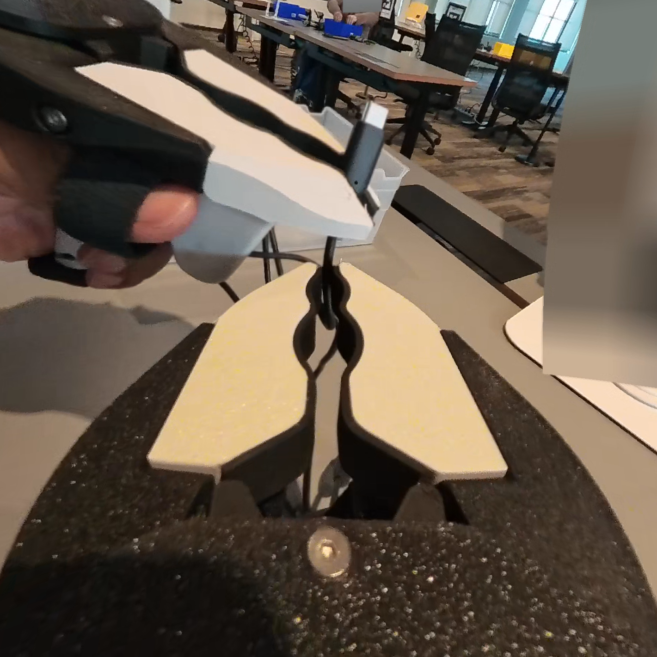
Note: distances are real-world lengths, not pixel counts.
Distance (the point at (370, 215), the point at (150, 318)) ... 0.24m.
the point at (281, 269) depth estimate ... 0.37m.
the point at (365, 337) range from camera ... 0.09m.
